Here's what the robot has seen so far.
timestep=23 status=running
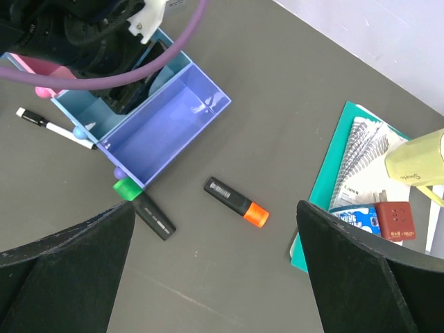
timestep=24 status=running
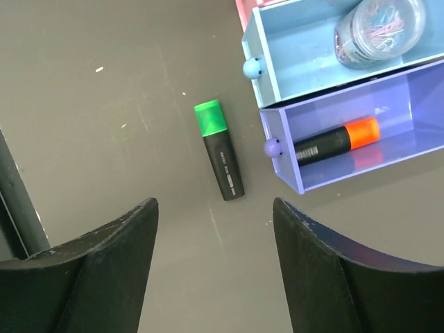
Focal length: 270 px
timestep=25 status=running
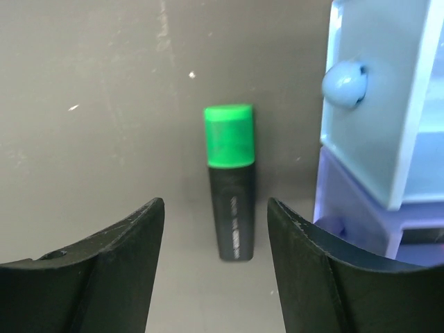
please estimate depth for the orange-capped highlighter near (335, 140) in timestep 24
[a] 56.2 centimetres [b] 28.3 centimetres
b
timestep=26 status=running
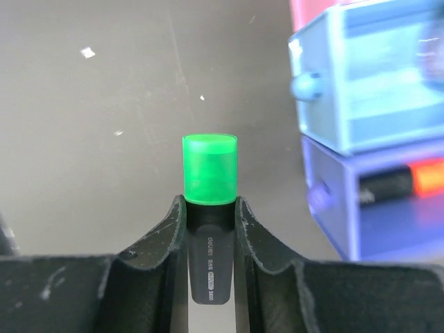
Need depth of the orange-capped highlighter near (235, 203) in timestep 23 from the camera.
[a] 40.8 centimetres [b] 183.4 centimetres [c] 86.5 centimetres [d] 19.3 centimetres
a
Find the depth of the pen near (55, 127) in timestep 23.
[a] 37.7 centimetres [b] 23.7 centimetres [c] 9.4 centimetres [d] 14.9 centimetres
a
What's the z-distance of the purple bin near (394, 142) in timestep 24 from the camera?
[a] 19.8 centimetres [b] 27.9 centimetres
b
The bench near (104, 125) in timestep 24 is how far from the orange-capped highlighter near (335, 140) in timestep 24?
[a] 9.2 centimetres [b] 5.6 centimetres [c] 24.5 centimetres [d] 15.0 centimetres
c
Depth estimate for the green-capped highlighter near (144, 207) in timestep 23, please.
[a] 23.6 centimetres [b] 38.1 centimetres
b
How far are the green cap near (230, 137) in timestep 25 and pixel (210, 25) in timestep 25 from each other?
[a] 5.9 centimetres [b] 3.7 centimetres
a
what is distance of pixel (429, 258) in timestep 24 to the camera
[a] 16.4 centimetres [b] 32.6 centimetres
b
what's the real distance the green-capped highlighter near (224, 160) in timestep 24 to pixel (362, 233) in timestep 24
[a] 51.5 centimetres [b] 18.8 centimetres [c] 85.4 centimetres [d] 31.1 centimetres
b
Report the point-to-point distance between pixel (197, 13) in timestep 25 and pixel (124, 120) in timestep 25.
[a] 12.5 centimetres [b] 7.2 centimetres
b
